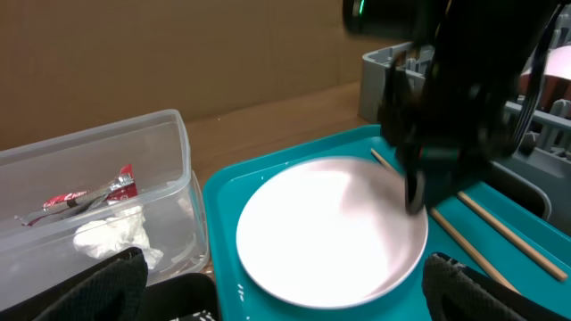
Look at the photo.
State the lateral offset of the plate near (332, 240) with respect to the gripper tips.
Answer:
47 millimeters right.
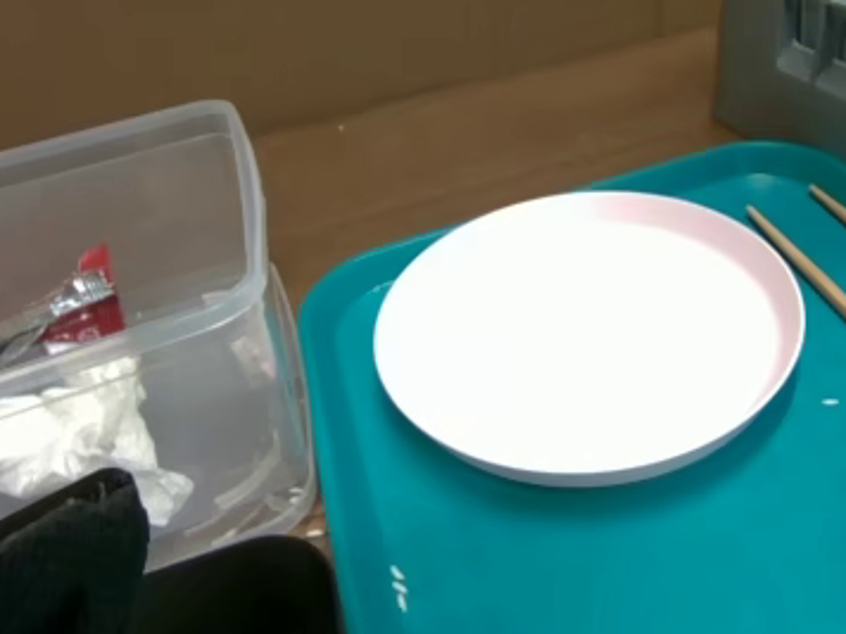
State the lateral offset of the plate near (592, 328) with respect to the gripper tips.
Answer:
34 millimeters right.
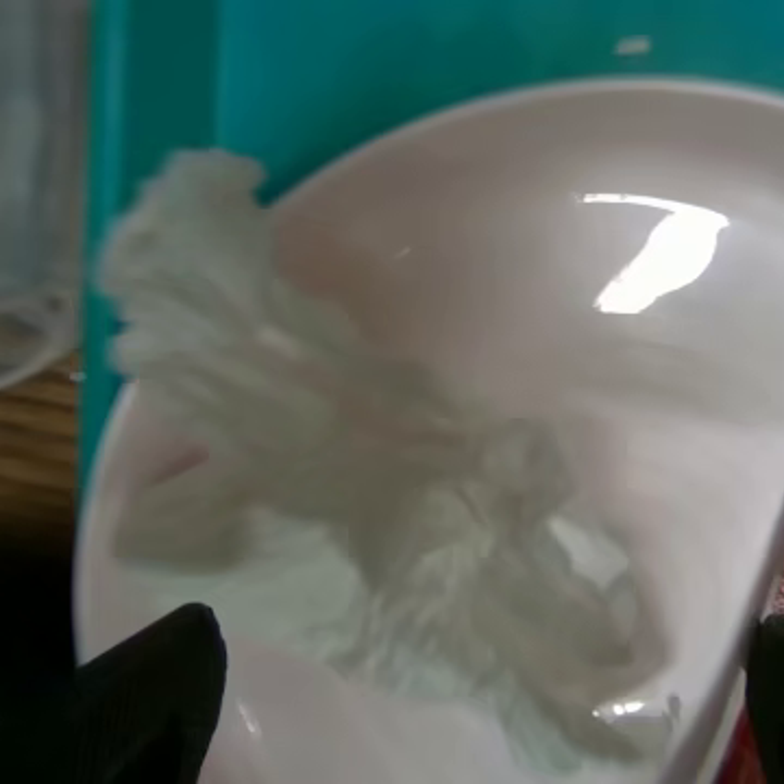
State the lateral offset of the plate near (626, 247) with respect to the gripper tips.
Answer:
24 millimeters right.
